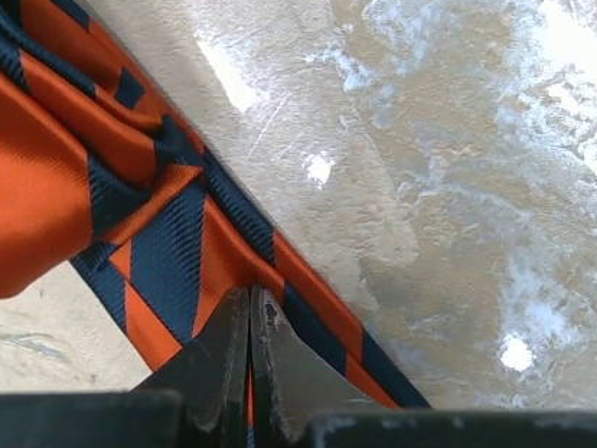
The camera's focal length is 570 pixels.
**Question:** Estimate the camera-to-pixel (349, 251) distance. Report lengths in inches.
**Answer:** 5.7

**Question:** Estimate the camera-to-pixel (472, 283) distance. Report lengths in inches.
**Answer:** 5.5

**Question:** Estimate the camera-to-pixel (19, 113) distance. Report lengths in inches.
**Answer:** 4.3

